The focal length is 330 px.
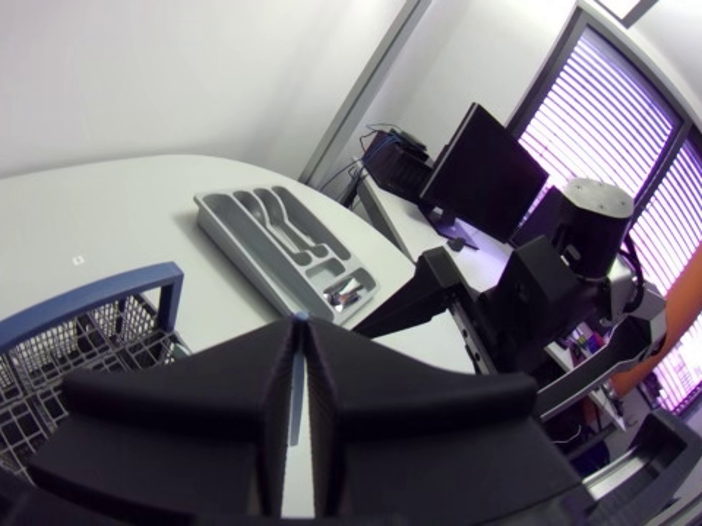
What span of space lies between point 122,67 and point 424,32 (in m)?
1.689

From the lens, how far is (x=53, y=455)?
25 mm

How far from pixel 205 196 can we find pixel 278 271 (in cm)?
20.6

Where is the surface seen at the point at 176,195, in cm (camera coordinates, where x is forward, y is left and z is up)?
(63.1, 37.3, 14.4)

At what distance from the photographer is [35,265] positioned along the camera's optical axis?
31.9 centimetres

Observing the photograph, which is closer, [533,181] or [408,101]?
[533,181]

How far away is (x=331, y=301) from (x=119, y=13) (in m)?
0.699

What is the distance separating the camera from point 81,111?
43.8cm

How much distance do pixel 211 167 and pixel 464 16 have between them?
1.996 m

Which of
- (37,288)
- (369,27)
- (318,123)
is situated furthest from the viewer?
(318,123)

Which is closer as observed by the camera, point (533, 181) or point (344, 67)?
point (344, 67)

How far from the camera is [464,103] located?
1923mm

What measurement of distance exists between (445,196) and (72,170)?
1272 mm

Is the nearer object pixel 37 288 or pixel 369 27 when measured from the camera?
pixel 37 288

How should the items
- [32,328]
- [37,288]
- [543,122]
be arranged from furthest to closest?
1. [543,122]
2. [37,288]
3. [32,328]

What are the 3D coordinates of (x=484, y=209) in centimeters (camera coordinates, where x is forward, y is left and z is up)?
(143.2, -62.4, 23.3)

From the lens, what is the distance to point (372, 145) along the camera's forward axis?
58.78 inches

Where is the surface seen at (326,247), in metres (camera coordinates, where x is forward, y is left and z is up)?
(0.722, 0.052, 0.033)

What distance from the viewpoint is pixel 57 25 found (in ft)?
0.879

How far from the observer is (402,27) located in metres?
0.767

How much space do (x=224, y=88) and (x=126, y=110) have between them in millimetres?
287

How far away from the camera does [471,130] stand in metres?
1.150

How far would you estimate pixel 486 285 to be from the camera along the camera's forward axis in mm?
1304
